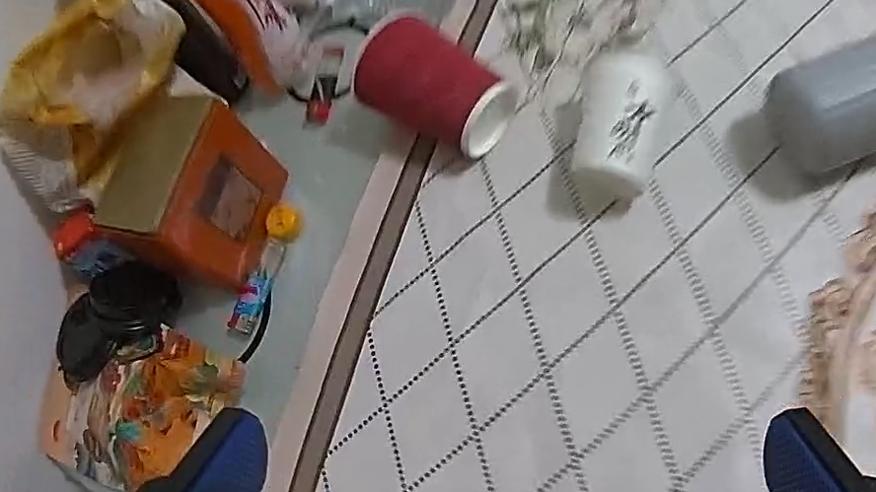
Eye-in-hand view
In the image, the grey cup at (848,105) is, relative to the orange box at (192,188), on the right.
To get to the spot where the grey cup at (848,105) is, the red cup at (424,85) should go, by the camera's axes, 29.0 cm to the right, 2.1 cm down and 7.1 cm back.
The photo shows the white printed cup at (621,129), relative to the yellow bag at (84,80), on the right.
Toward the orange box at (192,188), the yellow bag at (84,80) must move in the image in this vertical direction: down.
